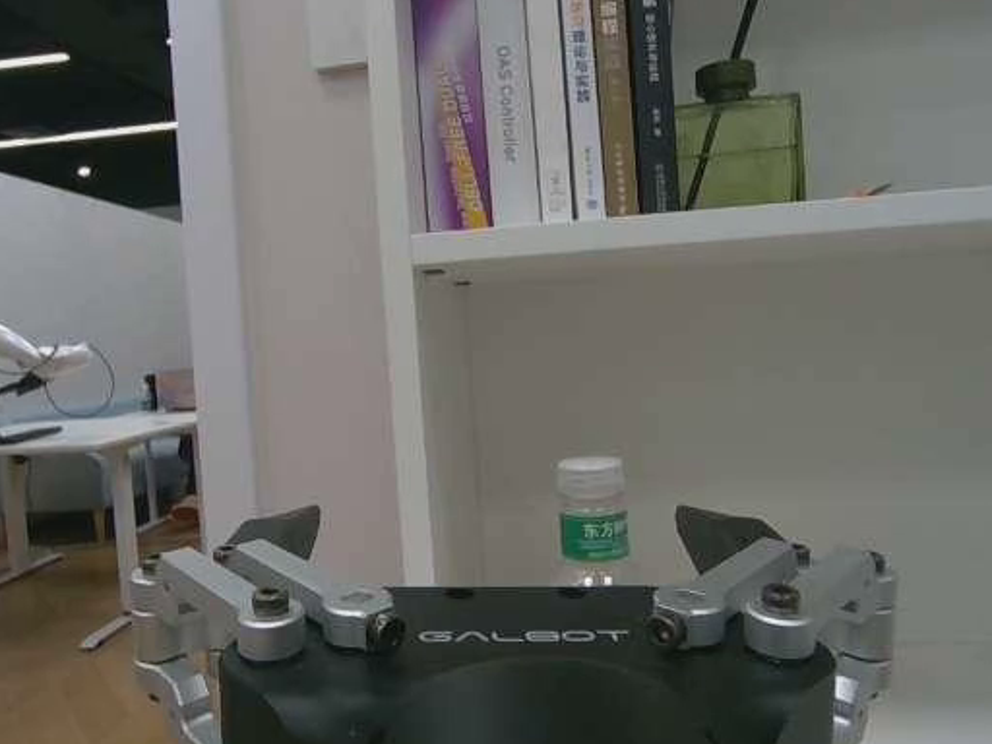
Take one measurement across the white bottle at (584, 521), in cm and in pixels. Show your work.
Real span ≈ 3.9 cm
Edge pixels: (561, 522), (627, 521)
Apparent span = √((627 - 561)² + (522 - 521)²) = 66 px
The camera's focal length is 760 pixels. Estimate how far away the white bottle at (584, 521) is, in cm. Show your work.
Distance from the camera = focal length × real span / apparent span = 760 × 3.9 / 66 = 44.9 cm
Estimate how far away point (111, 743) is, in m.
1.99
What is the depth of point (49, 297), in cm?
438.5
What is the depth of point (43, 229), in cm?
440.6
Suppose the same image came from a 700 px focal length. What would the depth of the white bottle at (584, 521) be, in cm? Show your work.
Distance from the camera = focal length × real span / apparent span = 700 × 3.9 / 66 = 41.4 cm
